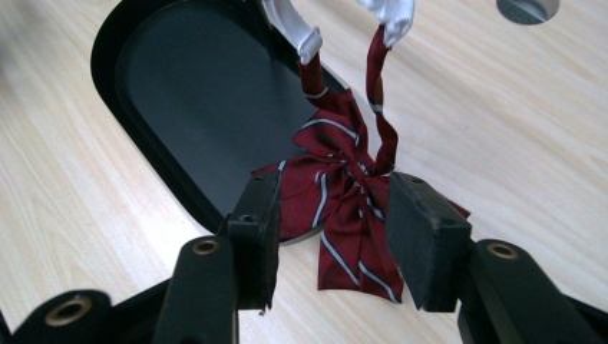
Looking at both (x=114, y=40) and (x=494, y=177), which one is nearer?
(x=494, y=177)

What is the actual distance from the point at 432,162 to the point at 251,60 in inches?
7.35

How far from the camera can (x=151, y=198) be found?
0.28 metres

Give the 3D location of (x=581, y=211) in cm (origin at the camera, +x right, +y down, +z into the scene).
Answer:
(19.7, 2.8, 21.9)

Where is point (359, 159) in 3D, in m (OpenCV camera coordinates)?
(0.036, -0.008, 0.203)

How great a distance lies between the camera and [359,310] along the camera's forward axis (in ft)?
0.74

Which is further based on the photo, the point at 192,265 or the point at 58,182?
the point at 58,182

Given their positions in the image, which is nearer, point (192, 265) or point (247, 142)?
point (192, 265)

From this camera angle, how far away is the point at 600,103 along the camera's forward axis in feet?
0.78

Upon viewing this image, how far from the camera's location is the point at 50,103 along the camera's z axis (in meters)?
0.33

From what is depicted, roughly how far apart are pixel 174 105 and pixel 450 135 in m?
0.25

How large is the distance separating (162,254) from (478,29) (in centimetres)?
33.4

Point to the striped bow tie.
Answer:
(343,208)

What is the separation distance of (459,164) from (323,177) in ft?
0.36

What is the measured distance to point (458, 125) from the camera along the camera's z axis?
0.25 metres

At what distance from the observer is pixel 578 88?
24.3cm

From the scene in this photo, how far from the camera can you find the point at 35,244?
284mm

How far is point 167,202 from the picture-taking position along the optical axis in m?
0.27
